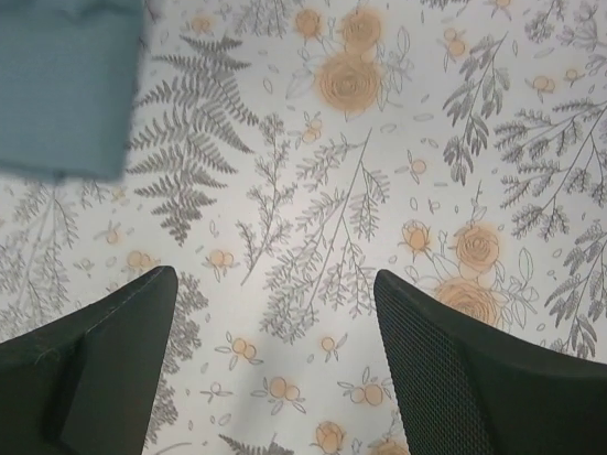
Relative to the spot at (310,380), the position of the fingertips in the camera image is higher.
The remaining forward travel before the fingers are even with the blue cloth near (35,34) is 201 millimeters.
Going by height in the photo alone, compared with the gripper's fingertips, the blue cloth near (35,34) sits higher.
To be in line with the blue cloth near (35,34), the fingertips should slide 162 millimeters to the left.
